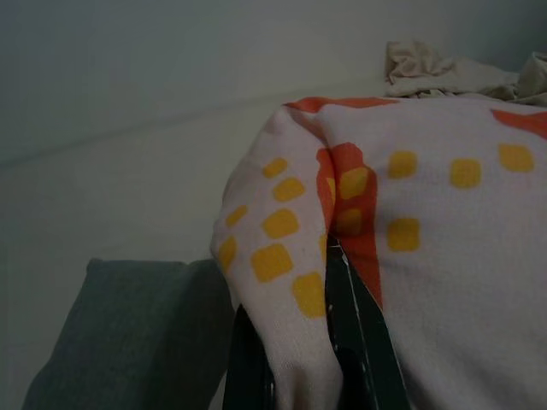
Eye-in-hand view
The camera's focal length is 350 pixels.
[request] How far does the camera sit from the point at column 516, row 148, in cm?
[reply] roughly 9.6 cm
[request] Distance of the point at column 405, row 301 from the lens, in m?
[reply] roughly 0.083 m
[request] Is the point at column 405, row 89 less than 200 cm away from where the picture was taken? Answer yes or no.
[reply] yes
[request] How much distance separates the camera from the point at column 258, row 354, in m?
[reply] roughly 0.066 m
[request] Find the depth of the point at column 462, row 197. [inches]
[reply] roughly 3.5 in
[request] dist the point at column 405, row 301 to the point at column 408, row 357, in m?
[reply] roughly 0.013 m
